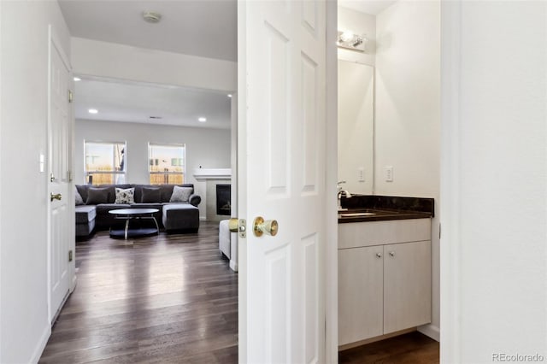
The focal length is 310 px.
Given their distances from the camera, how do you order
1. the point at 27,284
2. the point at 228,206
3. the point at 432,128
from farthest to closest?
the point at 228,206, the point at 432,128, the point at 27,284

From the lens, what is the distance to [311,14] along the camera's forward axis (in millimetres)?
1300

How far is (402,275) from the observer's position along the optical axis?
2.01m

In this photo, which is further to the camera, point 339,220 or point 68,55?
point 68,55

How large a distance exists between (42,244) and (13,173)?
2.26 feet

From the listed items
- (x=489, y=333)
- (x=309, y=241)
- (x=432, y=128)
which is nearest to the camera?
(x=489, y=333)

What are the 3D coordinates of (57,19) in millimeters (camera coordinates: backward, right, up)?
(-2336, -1626, 1227)

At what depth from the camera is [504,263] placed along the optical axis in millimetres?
578

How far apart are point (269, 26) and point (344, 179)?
1715 millimetres

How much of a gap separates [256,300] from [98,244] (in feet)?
16.1

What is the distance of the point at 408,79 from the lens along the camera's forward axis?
2.26 m

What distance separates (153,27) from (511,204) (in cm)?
297

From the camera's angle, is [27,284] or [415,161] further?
[415,161]

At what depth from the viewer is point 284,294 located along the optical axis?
1.09 m

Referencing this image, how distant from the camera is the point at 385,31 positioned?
2443 mm

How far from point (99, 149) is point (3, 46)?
270 inches

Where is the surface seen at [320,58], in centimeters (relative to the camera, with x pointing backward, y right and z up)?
(-138, 21, 55)

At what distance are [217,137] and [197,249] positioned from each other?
4444mm

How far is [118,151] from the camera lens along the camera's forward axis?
7.70m

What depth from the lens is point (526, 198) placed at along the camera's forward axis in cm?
54

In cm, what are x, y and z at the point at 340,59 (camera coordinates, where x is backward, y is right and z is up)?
(-240, 52, 95)

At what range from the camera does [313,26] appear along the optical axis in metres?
1.31
